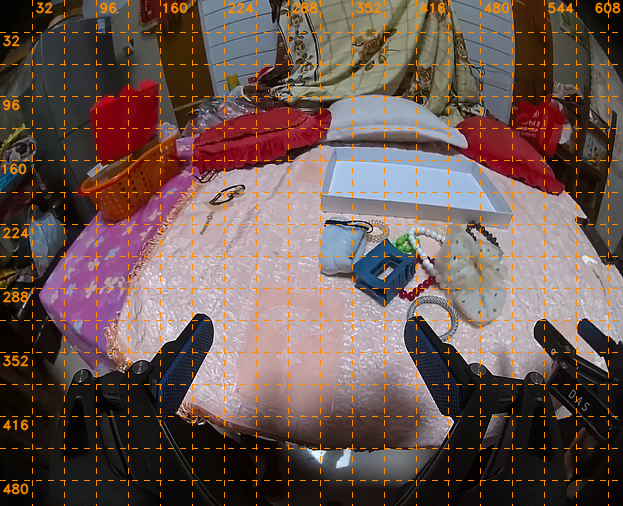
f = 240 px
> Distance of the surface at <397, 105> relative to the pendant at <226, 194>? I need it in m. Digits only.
0.499
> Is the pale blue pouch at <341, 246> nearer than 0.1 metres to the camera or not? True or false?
False
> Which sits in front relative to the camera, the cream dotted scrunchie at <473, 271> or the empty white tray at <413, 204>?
cream dotted scrunchie
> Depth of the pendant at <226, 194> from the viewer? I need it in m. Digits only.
0.457
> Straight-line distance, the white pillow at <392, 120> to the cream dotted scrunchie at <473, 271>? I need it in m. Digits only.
0.457
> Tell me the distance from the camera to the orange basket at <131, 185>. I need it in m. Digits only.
0.430
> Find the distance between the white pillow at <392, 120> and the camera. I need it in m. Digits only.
0.508
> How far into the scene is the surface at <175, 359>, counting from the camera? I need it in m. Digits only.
0.071
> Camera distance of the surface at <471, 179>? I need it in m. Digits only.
0.427
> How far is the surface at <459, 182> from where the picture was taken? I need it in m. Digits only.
0.415
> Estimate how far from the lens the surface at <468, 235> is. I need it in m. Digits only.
0.242
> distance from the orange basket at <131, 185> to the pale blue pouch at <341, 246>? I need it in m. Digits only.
0.502
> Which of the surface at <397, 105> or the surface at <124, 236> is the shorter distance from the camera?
surface at <124, 236>
